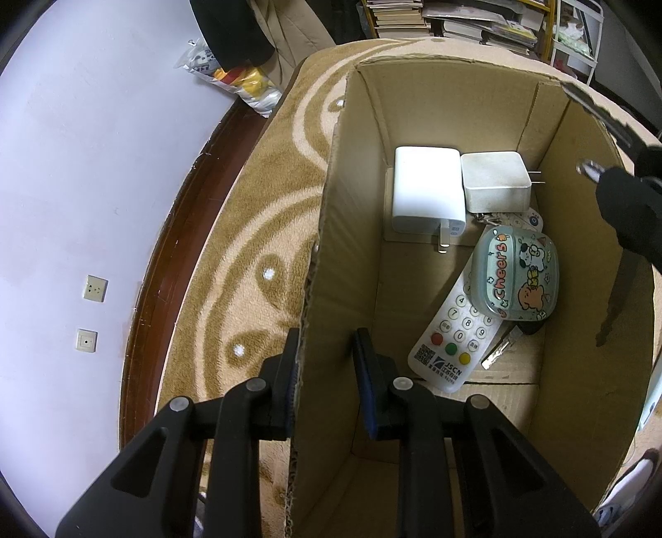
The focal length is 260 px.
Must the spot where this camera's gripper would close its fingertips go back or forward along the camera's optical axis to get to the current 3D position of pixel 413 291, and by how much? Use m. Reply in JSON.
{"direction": "forward", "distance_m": 0.041}

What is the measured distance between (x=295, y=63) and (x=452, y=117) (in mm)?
916

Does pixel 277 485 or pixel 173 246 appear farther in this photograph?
pixel 173 246

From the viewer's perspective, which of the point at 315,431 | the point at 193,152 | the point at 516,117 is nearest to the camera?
the point at 315,431

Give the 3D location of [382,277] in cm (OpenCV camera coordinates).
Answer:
(3.9, 0.5, 18.1)

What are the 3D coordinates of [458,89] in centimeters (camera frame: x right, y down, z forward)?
(7.7, -10.6, 10.7)

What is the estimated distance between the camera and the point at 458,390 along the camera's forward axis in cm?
14.5

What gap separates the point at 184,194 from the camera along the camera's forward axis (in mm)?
877

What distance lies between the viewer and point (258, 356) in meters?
0.210

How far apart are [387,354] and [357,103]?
15.8 cm

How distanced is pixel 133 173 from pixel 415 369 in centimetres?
97.7

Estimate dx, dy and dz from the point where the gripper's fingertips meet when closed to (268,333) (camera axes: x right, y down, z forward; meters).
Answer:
(-0.051, 0.021, 0.082)

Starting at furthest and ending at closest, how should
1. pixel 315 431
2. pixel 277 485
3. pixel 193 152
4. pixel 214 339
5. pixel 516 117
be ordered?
pixel 193 152, pixel 214 339, pixel 277 485, pixel 516 117, pixel 315 431

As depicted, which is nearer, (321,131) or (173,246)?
(321,131)

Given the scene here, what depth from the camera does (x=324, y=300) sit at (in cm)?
9.0

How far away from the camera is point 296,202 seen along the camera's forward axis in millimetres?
239

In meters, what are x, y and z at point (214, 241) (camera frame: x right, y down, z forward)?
(-0.128, -0.031, 0.265)

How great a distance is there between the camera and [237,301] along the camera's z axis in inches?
9.15

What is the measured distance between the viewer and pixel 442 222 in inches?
5.98

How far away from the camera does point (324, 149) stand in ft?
0.805

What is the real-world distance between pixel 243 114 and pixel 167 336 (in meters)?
1.022

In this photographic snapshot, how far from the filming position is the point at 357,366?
97 mm

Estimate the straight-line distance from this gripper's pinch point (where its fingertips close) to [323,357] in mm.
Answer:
39

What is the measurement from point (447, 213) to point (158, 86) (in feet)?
3.298

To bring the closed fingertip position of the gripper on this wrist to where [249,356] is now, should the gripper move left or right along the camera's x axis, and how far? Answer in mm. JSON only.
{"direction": "left", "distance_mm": 70}

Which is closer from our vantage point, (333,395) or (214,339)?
(333,395)

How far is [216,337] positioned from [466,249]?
0.775 ft
